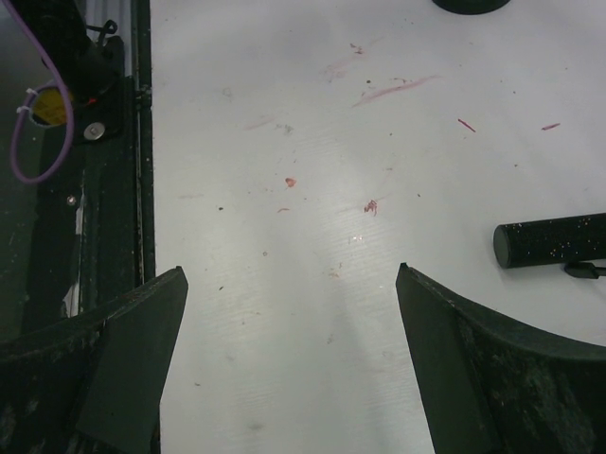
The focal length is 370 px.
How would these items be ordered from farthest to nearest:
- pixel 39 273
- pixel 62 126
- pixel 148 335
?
pixel 62 126 > pixel 39 273 > pixel 148 335

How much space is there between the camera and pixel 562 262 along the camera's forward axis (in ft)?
1.016

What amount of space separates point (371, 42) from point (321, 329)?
1.227 ft

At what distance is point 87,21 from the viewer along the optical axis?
60.3 cm

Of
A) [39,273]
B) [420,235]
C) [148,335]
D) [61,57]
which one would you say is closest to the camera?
[148,335]

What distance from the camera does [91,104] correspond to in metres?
0.498

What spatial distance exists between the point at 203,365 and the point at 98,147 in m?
0.317

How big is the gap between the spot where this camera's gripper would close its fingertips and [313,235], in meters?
0.228

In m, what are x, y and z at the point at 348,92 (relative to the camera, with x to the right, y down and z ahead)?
(0.053, -0.167, 0.452)

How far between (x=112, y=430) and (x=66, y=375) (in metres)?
0.027

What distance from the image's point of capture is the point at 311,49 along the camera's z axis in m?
0.494

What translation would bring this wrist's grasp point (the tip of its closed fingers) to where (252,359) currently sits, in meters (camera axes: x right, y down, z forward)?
(-0.042, 0.098, 0.184)

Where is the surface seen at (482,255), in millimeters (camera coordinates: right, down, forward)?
(164, 25, 342)

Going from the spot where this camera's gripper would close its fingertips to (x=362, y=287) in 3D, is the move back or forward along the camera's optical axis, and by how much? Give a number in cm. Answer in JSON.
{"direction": "forward", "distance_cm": 19.8}

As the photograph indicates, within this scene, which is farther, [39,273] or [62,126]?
[62,126]

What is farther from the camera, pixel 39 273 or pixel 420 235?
pixel 39 273

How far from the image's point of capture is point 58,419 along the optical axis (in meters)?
0.072

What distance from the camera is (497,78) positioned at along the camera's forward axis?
0.427 m

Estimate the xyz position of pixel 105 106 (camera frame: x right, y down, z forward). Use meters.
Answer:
(-0.268, -0.165, 0.494)

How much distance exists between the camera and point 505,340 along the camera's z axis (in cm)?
7.5

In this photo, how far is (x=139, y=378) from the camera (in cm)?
10.7

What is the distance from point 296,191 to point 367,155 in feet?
0.288

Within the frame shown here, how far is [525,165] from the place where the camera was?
0.375 m

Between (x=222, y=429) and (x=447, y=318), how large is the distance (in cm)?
28.1

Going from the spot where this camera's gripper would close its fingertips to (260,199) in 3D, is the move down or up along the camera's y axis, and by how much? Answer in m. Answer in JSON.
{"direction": "up", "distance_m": 0.052}

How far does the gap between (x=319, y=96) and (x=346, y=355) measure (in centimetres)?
30.5

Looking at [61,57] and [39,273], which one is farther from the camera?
[61,57]
